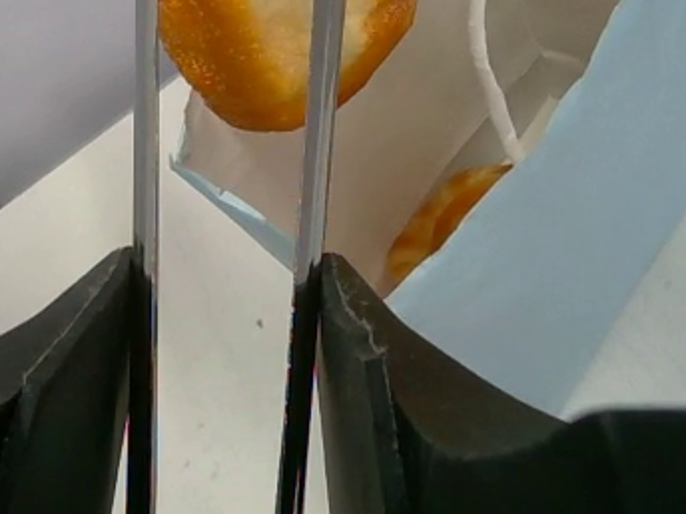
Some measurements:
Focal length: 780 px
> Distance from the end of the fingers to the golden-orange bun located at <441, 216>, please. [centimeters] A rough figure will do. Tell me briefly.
approx 32 centimetres
